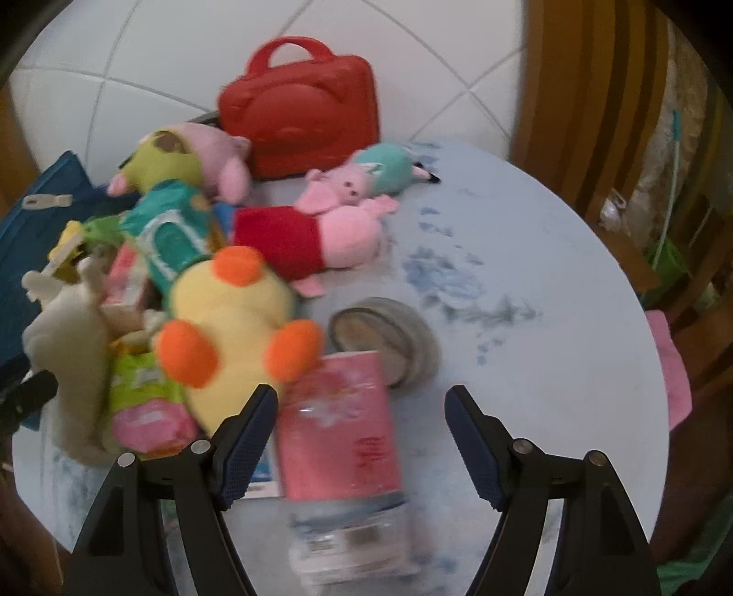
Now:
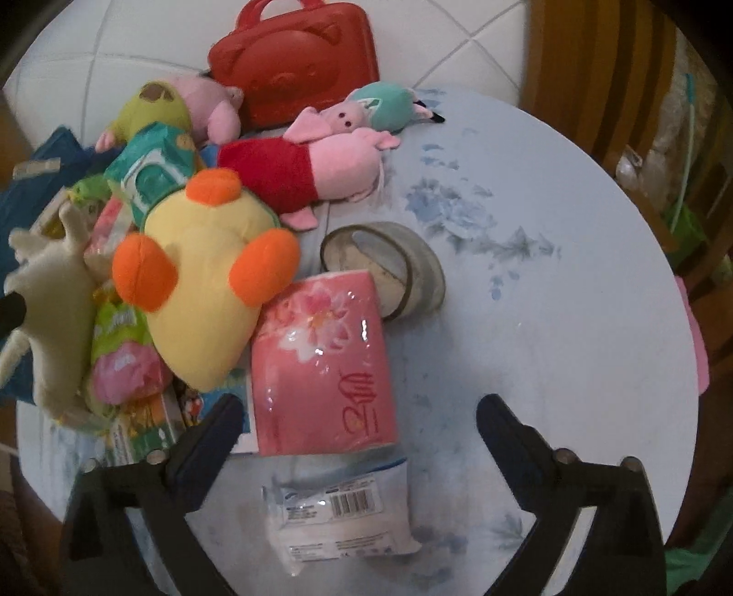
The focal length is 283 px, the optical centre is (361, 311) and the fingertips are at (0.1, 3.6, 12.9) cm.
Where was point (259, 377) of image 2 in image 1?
[284, 438]
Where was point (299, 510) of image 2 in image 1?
[318, 543]
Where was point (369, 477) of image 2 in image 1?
[377, 516]
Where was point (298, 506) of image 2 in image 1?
[317, 540]
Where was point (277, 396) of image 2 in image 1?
[300, 454]
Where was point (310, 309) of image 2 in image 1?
[329, 385]
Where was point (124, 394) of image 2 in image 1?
[151, 444]
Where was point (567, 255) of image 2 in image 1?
[548, 318]
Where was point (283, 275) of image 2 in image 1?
[310, 360]
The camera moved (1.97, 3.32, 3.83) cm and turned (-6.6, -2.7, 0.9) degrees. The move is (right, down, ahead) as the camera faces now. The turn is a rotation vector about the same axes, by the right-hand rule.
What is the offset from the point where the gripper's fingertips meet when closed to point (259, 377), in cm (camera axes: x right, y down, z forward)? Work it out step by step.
In image 1: (284, 438)
Lens distortion: large, but it mostly cancels out here
Without the rotation = (284, 438) rotated by (6.6, 2.7, -0.9) degrees = (303, 400)
Shift in x = 303 - 259 = 44 px
Pixels from centre = 303 - 361 = -58 px
Depth = (focal length * move right - pixels from centre * move ahead) / shift = (283 * 1.97 - (-58) * 3.83) / 44 = (557.51 - (-222.14)) / 44 = 779.65 / 44 = 17.7 cm
Right of the camera ~ -6.8 cm
Down from the camera ~ 4.4 cm
From the fingertips = (right, down, depth) - fingertips = (-6.8, 4.4, 17.7) - (0.1, 3.6, 12.9) = (-6.9, 0.8, 4.8) cm
Is that point where the fingertips would close? no
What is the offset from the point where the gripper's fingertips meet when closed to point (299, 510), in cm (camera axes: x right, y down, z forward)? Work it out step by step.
In image 1: (318, 543)
Lens distortion: large, but it mostly cancels out here
Without the rotation = (318, 543) rotated by (6.6, 2.7, -0.9) degrees = (338, 492)
Shift in x = 338 - 299 = 39 px
Pixels from centre = 338 - 361 = -23 px
Depth = (focal length * move right - pixels from centre * move ahead) / shift = (283 * 1.97 - (-23) * 3.83) / 39 = (557.51 - (-88.09)) / 39 = 645.6 / 39 = 16.6 cm
Right of the camera ~ -4.5 cm
Down from the camera ~ 14.6 cm
From the fingertips = (right, down, depth) - fingertips = (-4.5, 14.6, 16.6) - (0.1, 3.6, 12.9) = (-4.6, 11.0, 3.7) cm
Is that point where the fingertips would close? no
